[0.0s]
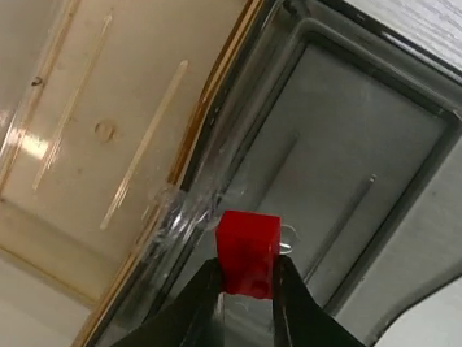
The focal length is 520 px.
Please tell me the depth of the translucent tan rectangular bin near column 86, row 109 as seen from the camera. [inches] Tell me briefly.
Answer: The depth is 8.0 in.
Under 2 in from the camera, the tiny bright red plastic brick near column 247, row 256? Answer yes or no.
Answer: No.
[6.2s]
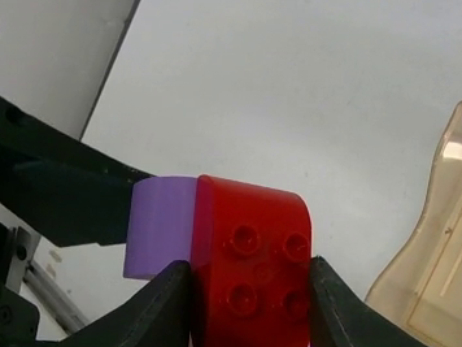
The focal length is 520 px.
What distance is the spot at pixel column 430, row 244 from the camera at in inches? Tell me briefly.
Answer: Looks like 13.8 in.
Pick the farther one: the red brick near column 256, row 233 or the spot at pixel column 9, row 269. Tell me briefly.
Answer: the spot at pixel column 9, row 269
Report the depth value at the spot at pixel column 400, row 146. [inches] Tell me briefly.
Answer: Its depth is about 15.1 in.
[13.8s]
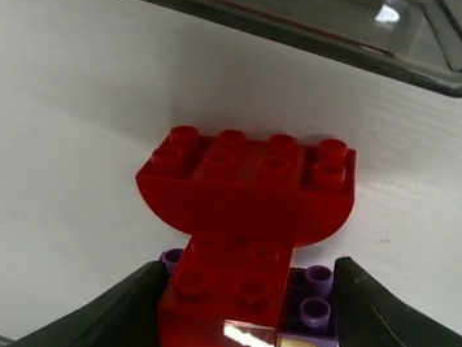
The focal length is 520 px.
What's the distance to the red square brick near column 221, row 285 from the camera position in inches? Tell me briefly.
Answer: Looks like 5.2 in.
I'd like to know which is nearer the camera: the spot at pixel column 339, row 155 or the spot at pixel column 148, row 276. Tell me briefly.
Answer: The spot at pixel column 148, row 276, it seems.
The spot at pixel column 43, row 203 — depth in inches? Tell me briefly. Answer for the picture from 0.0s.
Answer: Maybe 8.5 in.
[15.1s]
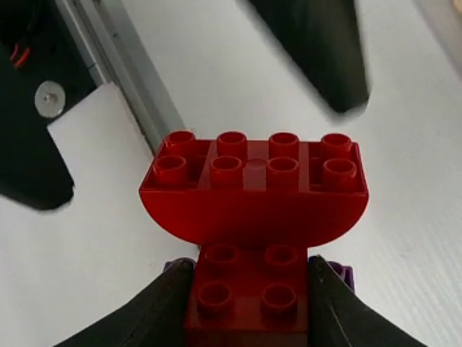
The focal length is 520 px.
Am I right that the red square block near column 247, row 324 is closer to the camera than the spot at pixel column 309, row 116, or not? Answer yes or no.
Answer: Yes.
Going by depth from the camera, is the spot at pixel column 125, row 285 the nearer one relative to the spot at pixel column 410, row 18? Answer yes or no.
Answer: No.
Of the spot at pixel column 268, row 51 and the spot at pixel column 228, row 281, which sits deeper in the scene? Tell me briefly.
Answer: The spot at pixel column 268, row 51, by depth.
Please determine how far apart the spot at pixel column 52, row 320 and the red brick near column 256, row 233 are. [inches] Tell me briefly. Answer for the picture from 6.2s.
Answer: I'd say 21.6 in.
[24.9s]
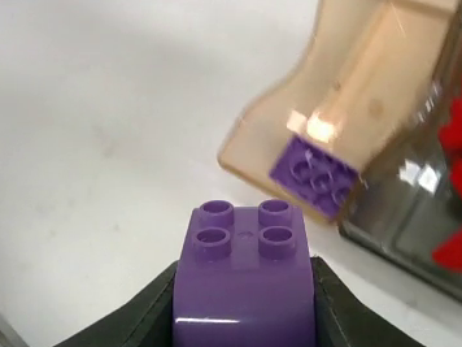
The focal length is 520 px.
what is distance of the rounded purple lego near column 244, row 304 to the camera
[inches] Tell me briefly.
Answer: Approximately 4.4 in.
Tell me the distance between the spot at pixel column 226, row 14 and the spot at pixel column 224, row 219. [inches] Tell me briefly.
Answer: Around 11.4 in, point to point.
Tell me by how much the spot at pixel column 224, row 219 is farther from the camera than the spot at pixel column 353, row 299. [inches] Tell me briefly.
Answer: 1.4 in behind.
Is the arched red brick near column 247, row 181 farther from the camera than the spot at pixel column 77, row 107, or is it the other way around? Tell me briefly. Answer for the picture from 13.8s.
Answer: My answer is the spot at pixel column 77, row 107.
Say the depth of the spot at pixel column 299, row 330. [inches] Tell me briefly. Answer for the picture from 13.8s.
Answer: Estimated at 5.1 in.
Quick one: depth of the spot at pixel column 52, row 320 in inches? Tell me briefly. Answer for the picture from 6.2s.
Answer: It's roughly 24.4 in from the lens.
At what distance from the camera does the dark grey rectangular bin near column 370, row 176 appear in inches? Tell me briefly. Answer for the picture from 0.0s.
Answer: It's 7.4 in away.
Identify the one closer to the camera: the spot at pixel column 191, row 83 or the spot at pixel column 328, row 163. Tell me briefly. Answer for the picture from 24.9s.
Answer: Pretty sure it's the spot at pixel column 328, row 163.
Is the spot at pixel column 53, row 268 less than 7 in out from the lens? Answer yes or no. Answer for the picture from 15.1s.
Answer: No.
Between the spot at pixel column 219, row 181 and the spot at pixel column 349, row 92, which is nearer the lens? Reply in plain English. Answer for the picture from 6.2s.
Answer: The spot at pixel column 219, row 181, by the look of it.
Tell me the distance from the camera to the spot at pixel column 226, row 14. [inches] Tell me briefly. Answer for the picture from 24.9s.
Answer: 15.7 in or so.
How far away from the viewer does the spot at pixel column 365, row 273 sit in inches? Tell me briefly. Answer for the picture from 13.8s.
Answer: I'd say 4.9 in.
